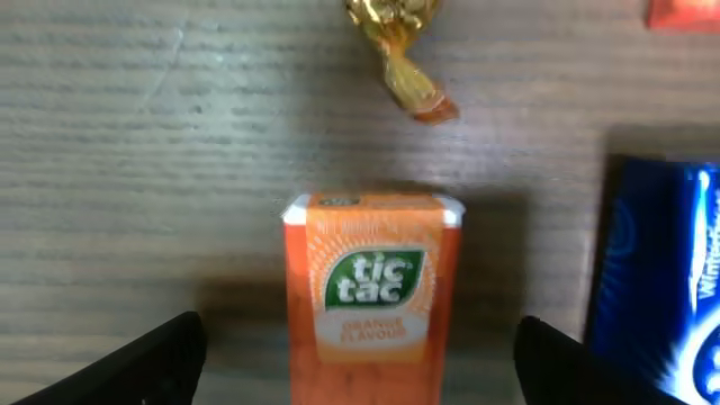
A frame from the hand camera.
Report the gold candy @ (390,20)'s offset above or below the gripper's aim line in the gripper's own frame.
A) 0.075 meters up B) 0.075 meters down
A
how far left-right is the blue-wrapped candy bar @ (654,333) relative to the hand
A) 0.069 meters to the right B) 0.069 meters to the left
A
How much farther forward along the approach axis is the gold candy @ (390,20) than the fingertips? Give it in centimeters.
1.0 centimeters
